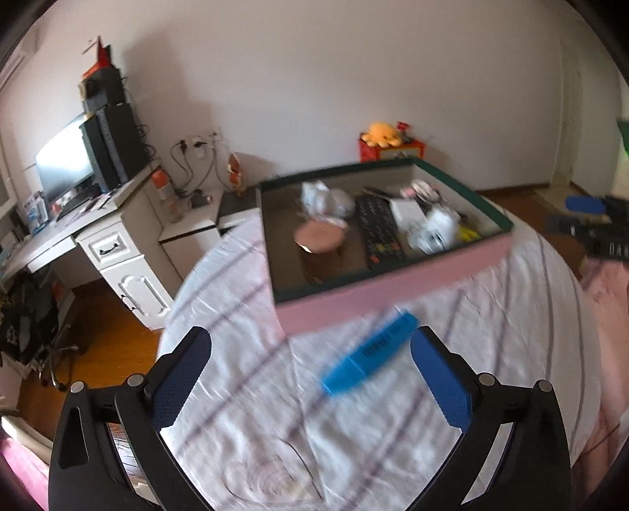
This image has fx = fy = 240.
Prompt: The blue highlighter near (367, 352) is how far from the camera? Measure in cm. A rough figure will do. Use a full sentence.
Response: From where the picture was taken, the blue highlighter near (367, 352) is about 17 centimetres away.

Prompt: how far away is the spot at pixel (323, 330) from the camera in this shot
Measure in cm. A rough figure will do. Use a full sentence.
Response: The spot at pixel (323, 330) is at a depth of 21 centimetres.

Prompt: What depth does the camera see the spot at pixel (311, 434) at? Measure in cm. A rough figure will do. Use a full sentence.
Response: The spot at pixel (311, 434) lies at roughly 14 centimetres from the camera.

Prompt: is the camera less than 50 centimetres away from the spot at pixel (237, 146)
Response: no

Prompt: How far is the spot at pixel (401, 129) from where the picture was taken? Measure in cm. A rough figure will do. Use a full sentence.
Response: The spot at pixel (401, 129) has a depth from the camera of 120 centimetres.

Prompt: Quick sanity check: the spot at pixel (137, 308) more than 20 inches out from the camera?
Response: yes

